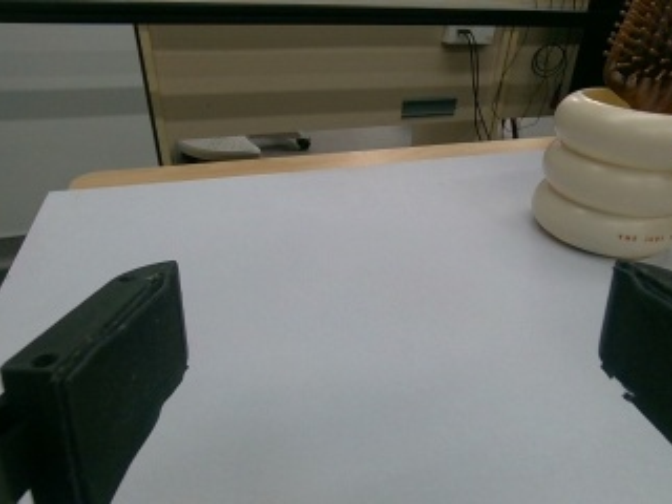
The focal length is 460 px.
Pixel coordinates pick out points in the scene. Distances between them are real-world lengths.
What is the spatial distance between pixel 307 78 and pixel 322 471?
140.5 centimetres

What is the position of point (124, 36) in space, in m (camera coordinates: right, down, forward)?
(-0.554, -0.565, 1.197)

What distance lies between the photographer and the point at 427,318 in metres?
0.256

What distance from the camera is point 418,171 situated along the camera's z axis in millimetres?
445

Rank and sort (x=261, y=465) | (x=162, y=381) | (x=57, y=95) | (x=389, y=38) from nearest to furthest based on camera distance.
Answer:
(x=162, y=381)
(x=261, y=465)
(x=57, y=95)
(x=389, y=38)

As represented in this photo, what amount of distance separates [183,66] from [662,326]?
4.671ft

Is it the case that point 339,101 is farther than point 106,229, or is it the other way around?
point 339,101

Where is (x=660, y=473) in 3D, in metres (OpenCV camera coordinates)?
(0.129, 0.088, 0.178)

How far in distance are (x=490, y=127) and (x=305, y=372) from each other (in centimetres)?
170.4

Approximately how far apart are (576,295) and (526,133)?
1.665 metres

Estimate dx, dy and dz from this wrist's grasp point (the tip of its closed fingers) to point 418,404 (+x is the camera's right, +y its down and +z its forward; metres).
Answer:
(0.026, 0.061, 0.091)

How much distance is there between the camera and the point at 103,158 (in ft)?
4.344

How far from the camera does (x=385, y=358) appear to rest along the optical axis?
229 millimetres

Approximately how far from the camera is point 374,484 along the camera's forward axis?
172 mm

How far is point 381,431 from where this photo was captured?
0.192 meters

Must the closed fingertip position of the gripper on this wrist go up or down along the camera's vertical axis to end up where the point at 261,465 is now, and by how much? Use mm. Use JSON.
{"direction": "down", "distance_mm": 76}

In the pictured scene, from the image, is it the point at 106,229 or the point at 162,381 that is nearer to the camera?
the point at 162,381

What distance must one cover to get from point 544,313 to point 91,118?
1341 mm

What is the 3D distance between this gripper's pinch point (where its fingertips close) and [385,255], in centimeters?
20.0

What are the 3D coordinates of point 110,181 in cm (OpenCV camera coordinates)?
(-22.1, -6.9, 44.9)

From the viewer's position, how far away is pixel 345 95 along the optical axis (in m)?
1.496

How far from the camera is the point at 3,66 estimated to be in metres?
1.143

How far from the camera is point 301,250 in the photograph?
1.026 feet

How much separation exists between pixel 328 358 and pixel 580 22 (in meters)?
1.420

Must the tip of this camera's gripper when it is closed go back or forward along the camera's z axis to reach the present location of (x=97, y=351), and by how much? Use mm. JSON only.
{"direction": "back", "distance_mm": 48}

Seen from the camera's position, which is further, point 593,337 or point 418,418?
point 593,337

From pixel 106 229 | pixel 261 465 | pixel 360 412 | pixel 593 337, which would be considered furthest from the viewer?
pixel 106 229
